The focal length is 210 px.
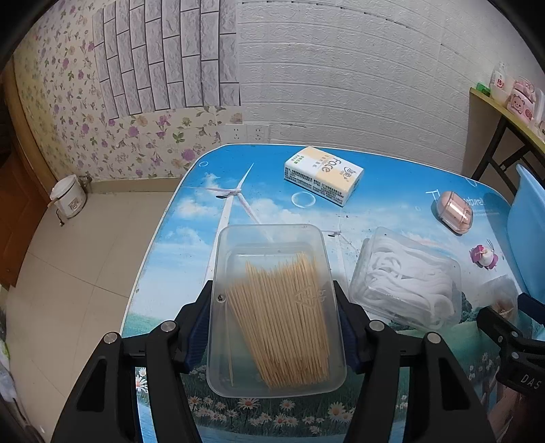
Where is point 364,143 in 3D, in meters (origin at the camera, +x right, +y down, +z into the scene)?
(0.364, -0.343, 0.714)

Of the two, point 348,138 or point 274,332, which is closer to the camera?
point 274,332

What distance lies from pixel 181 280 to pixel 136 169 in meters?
1.081

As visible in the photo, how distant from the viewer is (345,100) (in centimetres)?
59.2

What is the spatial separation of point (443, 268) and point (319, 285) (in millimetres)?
96

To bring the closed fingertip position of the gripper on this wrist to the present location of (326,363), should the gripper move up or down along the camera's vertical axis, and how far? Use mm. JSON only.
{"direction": "down", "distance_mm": 31}

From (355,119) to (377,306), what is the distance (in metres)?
0.739

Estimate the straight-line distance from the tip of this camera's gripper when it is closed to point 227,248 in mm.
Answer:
40

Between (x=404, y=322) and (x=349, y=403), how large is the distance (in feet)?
0.199

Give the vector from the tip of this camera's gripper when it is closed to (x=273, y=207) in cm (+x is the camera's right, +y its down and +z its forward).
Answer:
(0.1, -5.5, 4.4)

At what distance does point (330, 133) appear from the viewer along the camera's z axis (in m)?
0.704

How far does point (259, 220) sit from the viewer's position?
16.5 cm

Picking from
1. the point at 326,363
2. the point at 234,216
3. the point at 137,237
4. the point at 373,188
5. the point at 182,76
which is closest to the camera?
the point at 326,363

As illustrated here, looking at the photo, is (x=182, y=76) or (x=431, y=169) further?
(x=182, y=76)

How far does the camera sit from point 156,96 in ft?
2.000

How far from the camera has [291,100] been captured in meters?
0.621

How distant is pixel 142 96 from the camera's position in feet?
1.967

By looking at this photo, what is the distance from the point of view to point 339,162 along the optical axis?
0.602 feet

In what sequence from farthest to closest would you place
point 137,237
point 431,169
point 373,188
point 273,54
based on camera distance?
1. point 137,237
2. point 273,54
3. point 431,169
4. point 373,188

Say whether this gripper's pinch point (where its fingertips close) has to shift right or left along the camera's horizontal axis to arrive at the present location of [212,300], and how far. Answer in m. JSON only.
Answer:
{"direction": "left", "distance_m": 0.031}

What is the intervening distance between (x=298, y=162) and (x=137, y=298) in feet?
0.564

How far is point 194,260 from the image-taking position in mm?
141

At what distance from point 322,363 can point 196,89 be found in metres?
0.832

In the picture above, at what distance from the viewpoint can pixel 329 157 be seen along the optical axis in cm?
18.8

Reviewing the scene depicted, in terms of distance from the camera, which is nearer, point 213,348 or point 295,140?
point 213,348

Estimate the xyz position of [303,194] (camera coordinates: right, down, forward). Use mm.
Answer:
(28, -33, 186)

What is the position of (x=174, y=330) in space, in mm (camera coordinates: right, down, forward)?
(-39, 39, 70)
